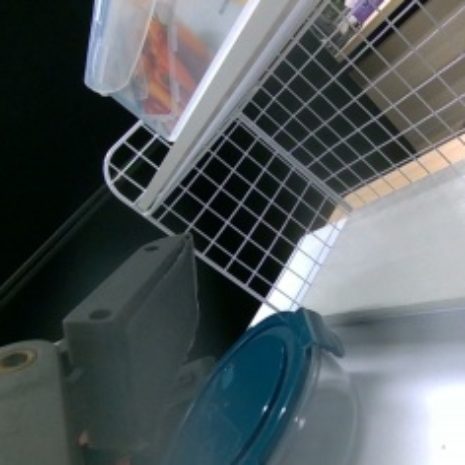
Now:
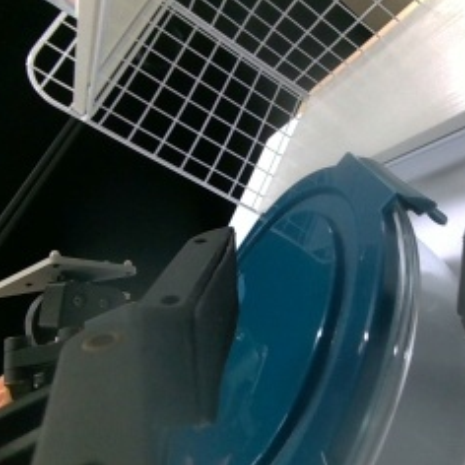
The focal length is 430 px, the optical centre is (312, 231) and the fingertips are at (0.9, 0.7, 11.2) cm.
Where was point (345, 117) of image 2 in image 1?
[394, 246]
